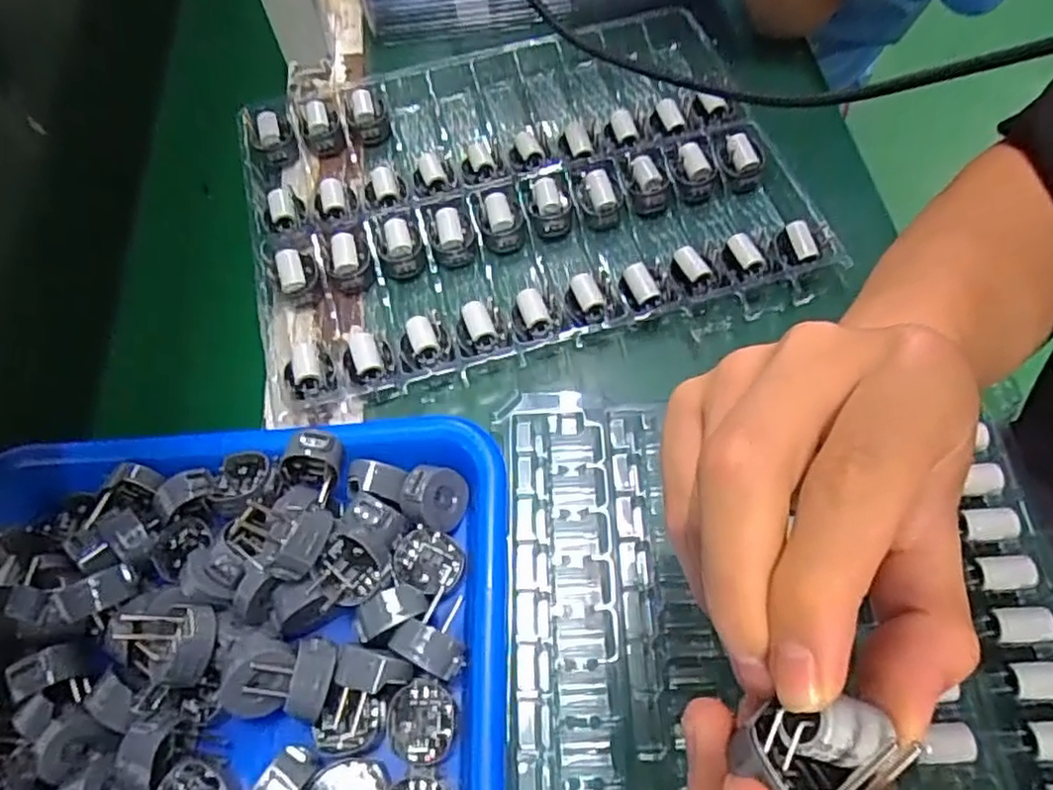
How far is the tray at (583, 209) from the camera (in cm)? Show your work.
Opposite edges: (263, 405), (849, 258)
True size ≈ 34.3 cm
Size in pixels = √((849 − 263)² + (405 − 258)²) = 604 px
Focal length ≈ 700 px
Depth = focal length × true size ÷ size in pixels = 700 × 34.3 ÷ 604 = 39.8 cm
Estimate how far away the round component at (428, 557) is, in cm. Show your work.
Opposite edges: (395, 543), (462, 577)
True size ≈ 3.0 cm
Size in pixels = √((462 − 395)² + (577 − 543)²) = 75 px
Depth = focal length × true size ÷ size in pixels = 700 × 3.0 ÷ 75 = 28.0 cm
